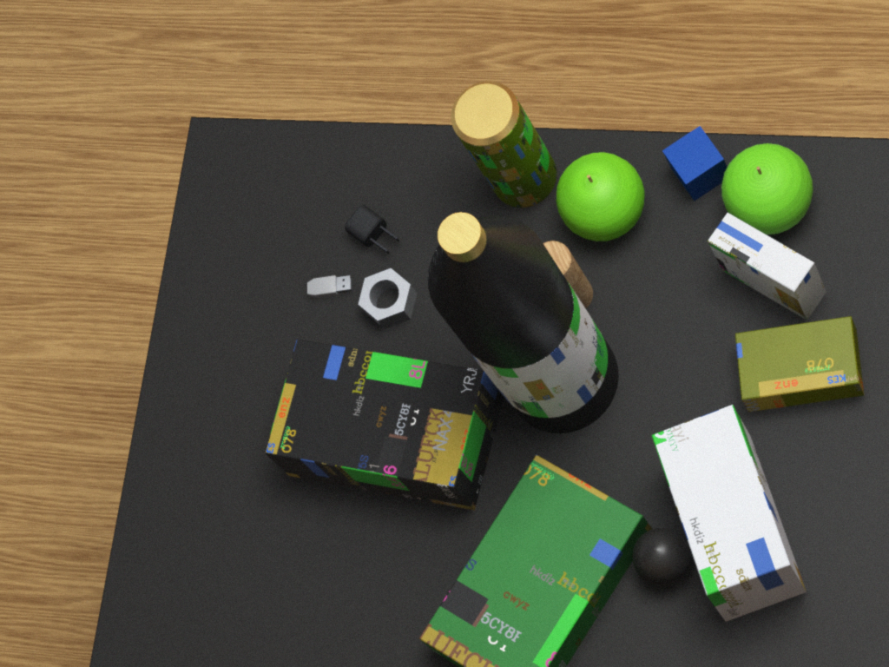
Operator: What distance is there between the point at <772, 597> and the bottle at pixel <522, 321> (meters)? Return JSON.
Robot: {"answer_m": 0.29}
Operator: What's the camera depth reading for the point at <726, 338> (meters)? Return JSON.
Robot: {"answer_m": 2.24}
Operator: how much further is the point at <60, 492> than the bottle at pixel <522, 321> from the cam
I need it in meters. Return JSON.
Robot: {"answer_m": 1.07}
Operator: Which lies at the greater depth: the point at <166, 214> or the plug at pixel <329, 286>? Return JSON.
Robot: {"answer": "point at <166, 214>"}
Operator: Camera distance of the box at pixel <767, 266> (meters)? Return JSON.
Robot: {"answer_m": 2.18}
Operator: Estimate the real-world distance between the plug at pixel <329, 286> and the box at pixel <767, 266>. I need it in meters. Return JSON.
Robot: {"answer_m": 0.37}
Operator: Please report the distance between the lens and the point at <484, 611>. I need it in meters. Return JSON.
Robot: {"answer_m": 2.18}
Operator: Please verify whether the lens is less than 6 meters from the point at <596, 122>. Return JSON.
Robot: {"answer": true}
